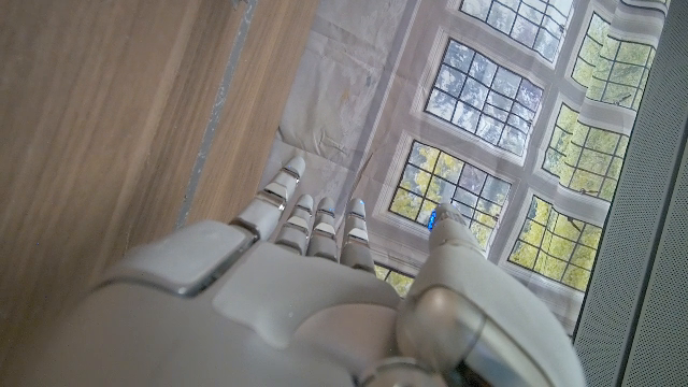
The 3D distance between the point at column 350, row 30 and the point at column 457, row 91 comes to 27.2 cm.
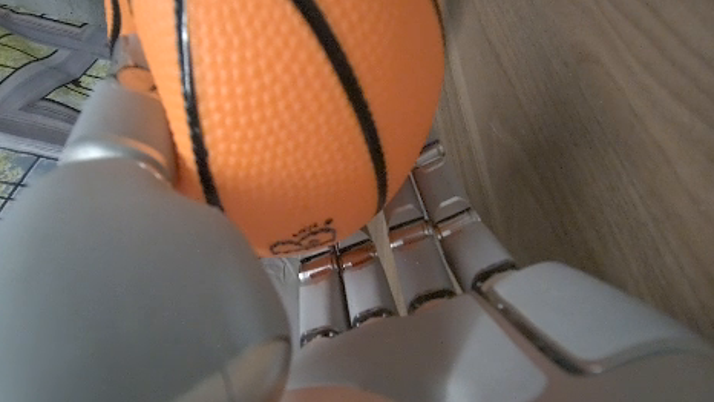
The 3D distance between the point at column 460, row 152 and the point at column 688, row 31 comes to 15.9 cm.
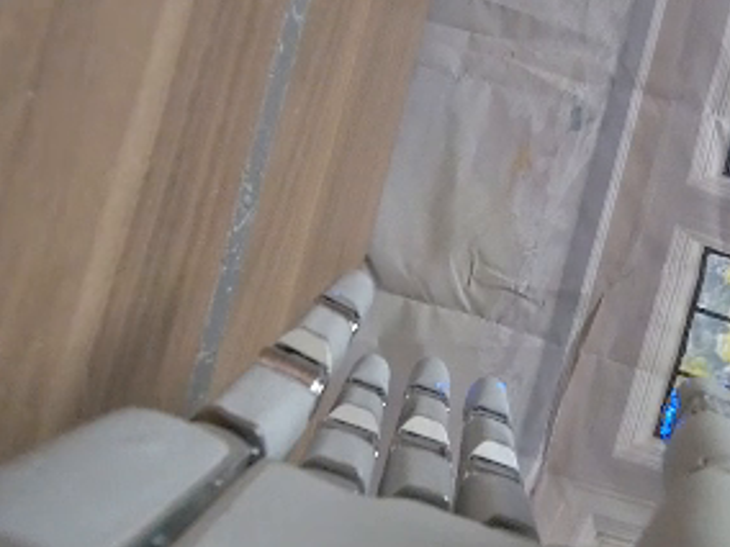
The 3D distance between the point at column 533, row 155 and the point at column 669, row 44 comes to 15.5 cm.
